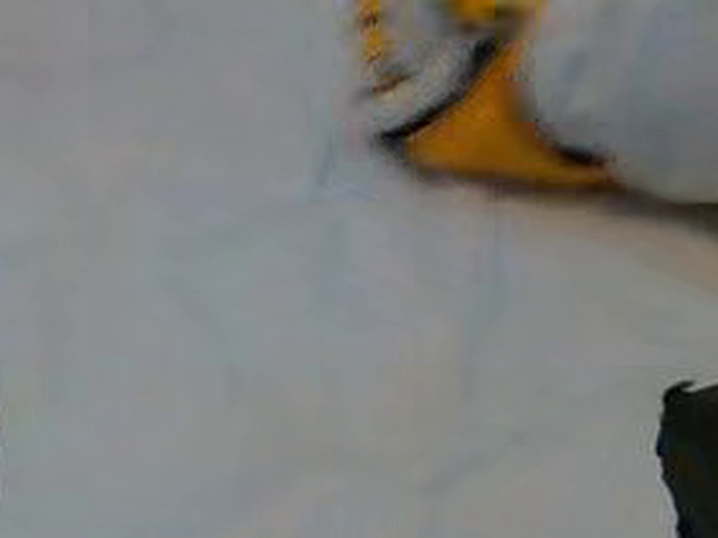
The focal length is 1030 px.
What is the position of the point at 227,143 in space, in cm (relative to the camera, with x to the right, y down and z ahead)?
(-4.6, -4.3, 35.6)

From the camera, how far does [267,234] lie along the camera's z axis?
0.319m

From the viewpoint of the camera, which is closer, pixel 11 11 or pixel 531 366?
pixel 531 366

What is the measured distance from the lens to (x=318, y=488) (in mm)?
251

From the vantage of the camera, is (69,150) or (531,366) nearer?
(531,366)

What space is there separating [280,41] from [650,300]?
0.186 meters

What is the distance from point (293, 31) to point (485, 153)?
0.401ft

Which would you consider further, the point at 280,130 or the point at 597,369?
the point at 280,130

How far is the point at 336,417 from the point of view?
266 mm

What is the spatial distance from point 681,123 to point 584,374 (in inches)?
2.91

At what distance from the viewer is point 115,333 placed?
0.944 ft

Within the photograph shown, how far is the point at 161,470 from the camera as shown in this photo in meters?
0.254

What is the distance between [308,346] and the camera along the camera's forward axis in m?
0.285

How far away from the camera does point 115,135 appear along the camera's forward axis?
35.9 cm

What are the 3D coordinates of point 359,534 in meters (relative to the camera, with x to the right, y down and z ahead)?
(0.000, 0.063, 0.242)

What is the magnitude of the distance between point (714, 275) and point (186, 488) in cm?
16.0

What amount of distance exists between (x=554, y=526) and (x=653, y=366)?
5.9cm

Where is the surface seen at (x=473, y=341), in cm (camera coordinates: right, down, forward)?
(3.1, 2.0, 28.5)

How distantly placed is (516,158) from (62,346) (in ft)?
0.484

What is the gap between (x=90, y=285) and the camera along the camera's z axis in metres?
0.303

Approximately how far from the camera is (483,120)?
0.324 m
